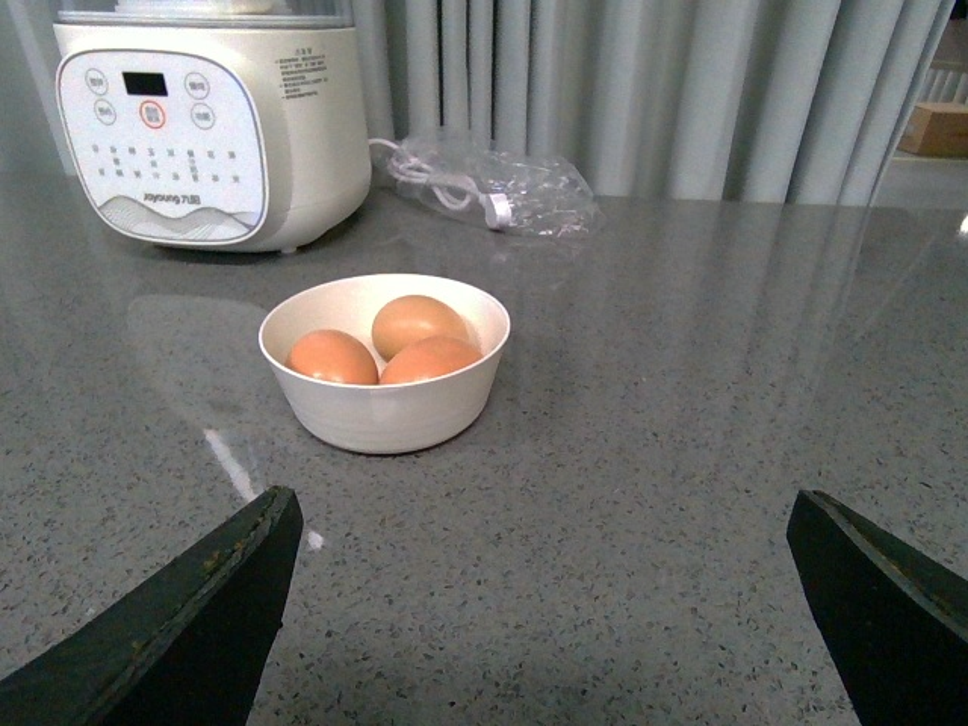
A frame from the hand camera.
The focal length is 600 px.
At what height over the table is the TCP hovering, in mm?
109

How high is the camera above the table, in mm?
180

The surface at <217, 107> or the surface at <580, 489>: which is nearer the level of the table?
surface at <580, 489>

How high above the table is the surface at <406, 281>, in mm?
46

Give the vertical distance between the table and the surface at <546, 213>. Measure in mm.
19

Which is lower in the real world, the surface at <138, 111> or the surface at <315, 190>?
surface at <315, 190>

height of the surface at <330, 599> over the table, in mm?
0

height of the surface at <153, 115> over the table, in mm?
114

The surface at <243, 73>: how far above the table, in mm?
141

